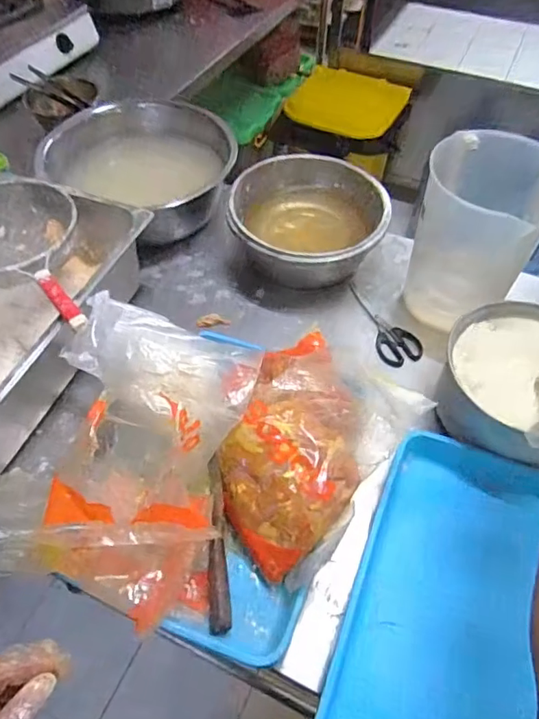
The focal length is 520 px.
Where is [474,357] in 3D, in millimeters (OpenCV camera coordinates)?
(292, -4, 743)

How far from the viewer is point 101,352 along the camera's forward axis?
0.66 meters

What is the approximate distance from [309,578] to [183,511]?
0.557 feet

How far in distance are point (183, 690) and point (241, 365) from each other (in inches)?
37.76

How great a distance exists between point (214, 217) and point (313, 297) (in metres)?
0.27

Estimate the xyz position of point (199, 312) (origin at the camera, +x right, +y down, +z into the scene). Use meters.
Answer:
(-0.124, -0.083, 0.917)

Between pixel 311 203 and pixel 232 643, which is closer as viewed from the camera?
pixel 232 643

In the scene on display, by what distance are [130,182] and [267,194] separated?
31.2 cm

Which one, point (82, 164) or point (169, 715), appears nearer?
point (82, 164)

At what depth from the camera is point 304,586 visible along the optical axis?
60.8cm

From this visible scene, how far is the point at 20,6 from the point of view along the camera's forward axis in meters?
1.30

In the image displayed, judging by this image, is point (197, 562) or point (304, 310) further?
point (304, 310)

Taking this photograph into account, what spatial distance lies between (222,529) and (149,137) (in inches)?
31.02

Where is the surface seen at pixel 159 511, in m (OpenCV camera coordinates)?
(-0.119, 0.165, 0.565)

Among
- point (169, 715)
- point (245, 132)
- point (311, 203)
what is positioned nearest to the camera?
point (311, 203)

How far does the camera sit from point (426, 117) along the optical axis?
208.4cm

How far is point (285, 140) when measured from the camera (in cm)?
197.1

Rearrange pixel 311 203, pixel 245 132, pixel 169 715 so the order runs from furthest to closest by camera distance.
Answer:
pixel 245 132
pixel 169 715
pixel 311 203

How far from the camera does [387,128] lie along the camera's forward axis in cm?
185.3

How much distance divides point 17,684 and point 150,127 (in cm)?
95.8

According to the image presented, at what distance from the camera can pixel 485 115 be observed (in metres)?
1.98

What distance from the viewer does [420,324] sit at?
3.038ft

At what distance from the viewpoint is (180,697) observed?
4.028ft
